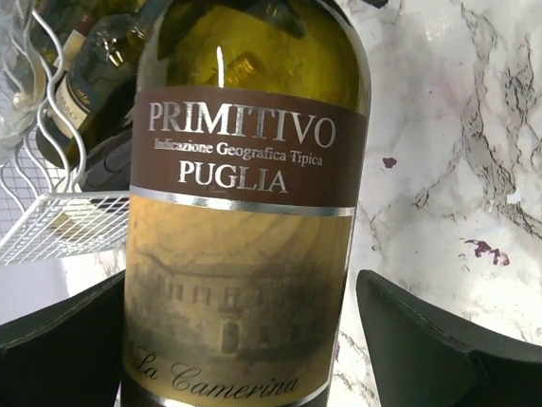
[request] Which side should I shove the wine rack seen at column 29, row 213 from, right or left, so it slides out of the frame across the more distant side edge?
[1] right
[2] left
[reply] 2
[request] If the gripper swept sideways toward the wine bottle seen at column 71, row 19, which of its sides, left or right, would the gripper reach last, as seen from the camera?
[1] right
[2] left
[reply] 2
